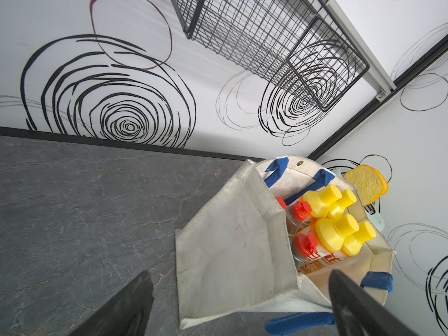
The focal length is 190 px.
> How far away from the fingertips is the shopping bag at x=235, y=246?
162 mm
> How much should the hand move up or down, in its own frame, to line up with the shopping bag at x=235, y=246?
111 mm down
